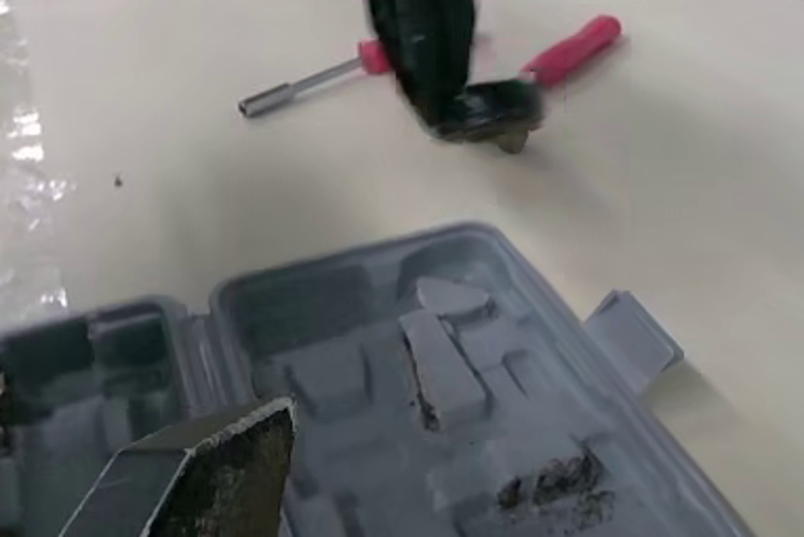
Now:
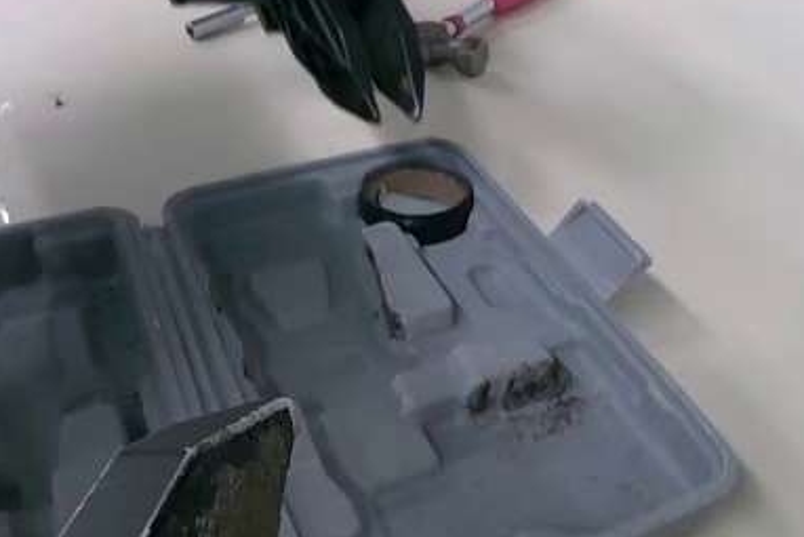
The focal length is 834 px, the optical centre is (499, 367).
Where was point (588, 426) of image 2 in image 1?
[618, 522]
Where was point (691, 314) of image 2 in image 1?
[726, 403]
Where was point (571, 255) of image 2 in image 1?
[604, 345]
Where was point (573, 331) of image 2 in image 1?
[605, 423]
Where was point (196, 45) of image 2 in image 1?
[248, 123]
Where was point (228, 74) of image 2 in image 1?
[277, 153]
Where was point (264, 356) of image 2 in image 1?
[302, 448]
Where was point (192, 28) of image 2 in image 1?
[245, 106]
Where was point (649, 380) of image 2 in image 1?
[680, 477]
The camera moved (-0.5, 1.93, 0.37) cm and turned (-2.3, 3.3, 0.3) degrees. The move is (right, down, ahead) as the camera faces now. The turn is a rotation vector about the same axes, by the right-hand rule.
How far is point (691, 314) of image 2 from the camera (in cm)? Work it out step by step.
In image 1: (726, 403)
Lens distortion: small
Corrected for the turn = (726, 403) rotated by (2.3, -3.3, -0.3) degrees = (675, 368)
Disparity in y = 368 − 314 = 54 px
Pixels from centre = 368 − 367 = 1 px
Depth = (focal length × move down − pixels from centre × move ahead) / disparity = (834 × 1.93 − 1 × 0.37) / 54 = (1609.62 − 0.37) / 54 = 1609.25 / 54 = 29.8 cm
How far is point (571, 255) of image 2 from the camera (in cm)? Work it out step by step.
In image 1: (604, 345)
Lens distortion: small
Corrected for the turn = (604, 345) rotated by (2.3, -3.3, -0.3) degrees = (555, 311)
Disparity in y = 311 − 255 = 56 px
Pixels from centre = 311 − 367 = -56 px
Depth = (focal length × move down − pixels from centre × move ahead) / disparity = (834 × 1.93 − (-56) × 0.37) / 56 = (1609.62 − (-20.72)) / 56 = 1630.34 / 56 = 29.1 cm
